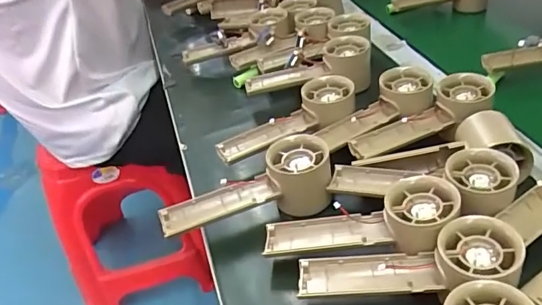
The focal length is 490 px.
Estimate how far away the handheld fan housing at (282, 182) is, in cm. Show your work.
Opposite edges: (159, 210), (328, 185)
Physical size ≈ 15.6 cm
Size in pixels = √((328 − 159)² + (210 − 185)²) = 171 px
Distance from the camera = focal length × physical size / size in pixels = 490 × 15.6 / 171 = 44.7 cm
